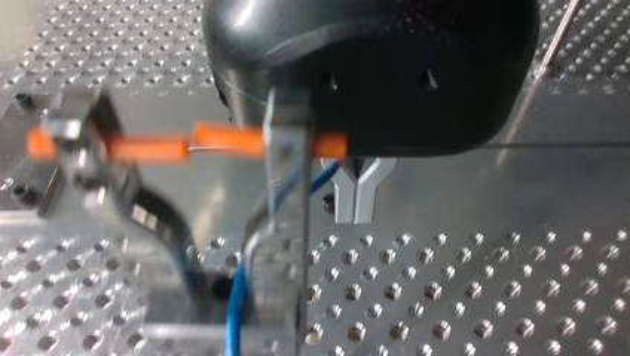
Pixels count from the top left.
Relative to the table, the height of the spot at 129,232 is 14.8 cm.
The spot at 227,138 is 16.4 cm above the table.
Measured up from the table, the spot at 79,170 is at 16.2 cm.
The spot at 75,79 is 0.0 cm above the table.
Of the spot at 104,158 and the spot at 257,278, the spot at 104,158 is higher.
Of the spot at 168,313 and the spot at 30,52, the spot at 168,313 is higher.
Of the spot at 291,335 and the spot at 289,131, the spot at 289,131 is higher.
